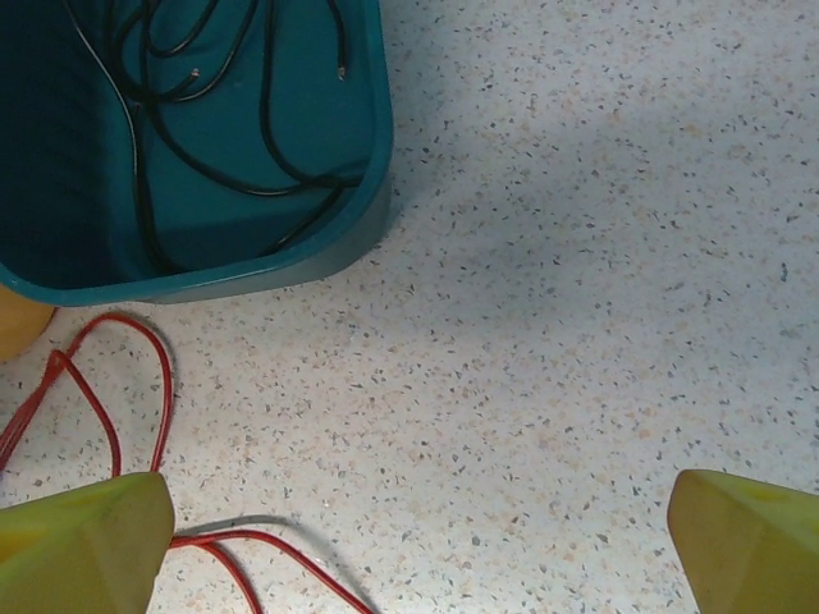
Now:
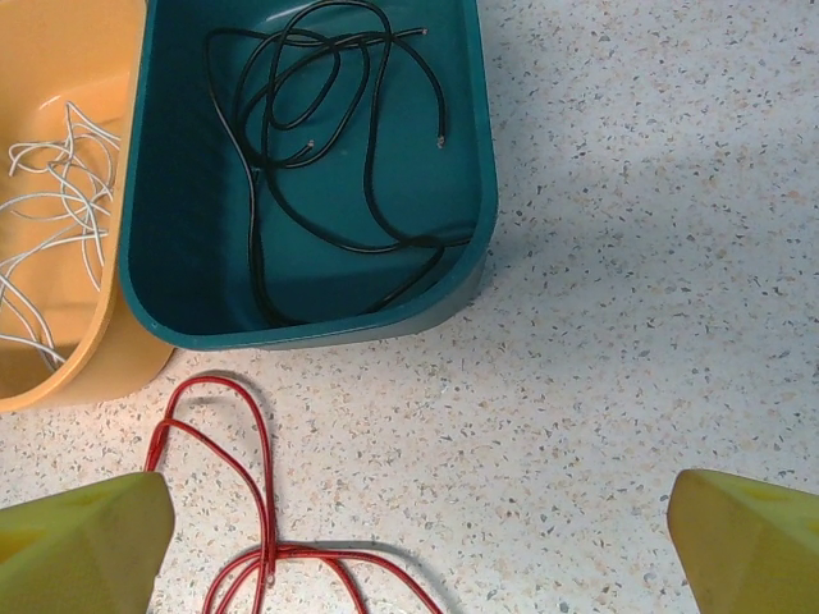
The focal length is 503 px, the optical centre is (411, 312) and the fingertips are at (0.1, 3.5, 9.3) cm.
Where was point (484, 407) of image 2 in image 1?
[394, 352]
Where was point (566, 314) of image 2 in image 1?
[474, 253]
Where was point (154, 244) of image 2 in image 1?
[9, 188]
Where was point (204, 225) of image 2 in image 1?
[76, 167]
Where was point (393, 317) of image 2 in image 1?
[289, 259]
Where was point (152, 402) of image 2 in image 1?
[35, 368]
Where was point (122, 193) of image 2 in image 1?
out of view
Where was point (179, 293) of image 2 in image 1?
[49, 244]
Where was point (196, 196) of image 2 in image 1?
[62, 133]
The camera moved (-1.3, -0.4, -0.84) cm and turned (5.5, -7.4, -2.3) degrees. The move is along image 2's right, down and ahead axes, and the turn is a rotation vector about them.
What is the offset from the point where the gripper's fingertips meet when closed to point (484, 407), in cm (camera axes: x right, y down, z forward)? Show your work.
Match in image 1: (394, 352)
Lens distortion: small
Without the rotation = (394, 352) rotated by (-5.5, 7.4, 2.3) degrees = (457, 402)
Shift in x = 457 - 484 = -27 px
Pixels from centre = 457 - 411 = 46 px
Depth = (focal length * move right - pixels from centre * move ahead) / shift = (503 * (-1.3) - 46 * (-0.84)) / (-27) = (-653.9 - (-38.64)) / (-27) = -615.26 / (-27) = 22.8 cm
Right of the camera = (x - centre x) * depth / focal length = (484 - 411) * 22.8 / 503 = 3.3 cm
Down from the camera = (y - centre y) * depth / focal length = (407 - 312) * 22.8 / 503 = 4.3 cm
From the fingertips = (right, down, depth) - fingertips = (3.3, 4.3, 22.8) - (0.1, 3.5, 9.3) = (3.2, 0.8, 13.5) cm
Would the fingertips close on that exact spot? no
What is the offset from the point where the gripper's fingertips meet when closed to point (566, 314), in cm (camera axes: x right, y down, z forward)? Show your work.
Match in image 1: (474, 253)
Lens distortion: small
Without the rotation = (474, 253) rotated by (-5.5, 7.4, 2.3) degrees = (542, 305)
Shift in x = 542 - 566 = -24 px
Pixels from centre = 542 - 411 = 131 px
Depth = (focal length * move right - pixels from centre * move ahead) / shift = (503 * (-1.3) - 131 * (-0.84)) / (-24) = (-653.9 - (-110.04)) / (-24) = -543.86 / (-24) = 22.7 cm
Right of the camera = (x - centre x) * depth / focal length = (566 - 411) * 22.7 / 503 = 7.0 cm
Down from the camera = (y - centre y) * depth / focal length = (314 - 312) * 22.7 / 503 = 0.1 cm
From the fingertips = (right, down, depth) - fingertips = (7.0, 0.1, 22.7) - (0.1, 3.5, 9.3) = (6.9, -3.4, 13.4) cm
Would the fingertips close on that exact spot? no
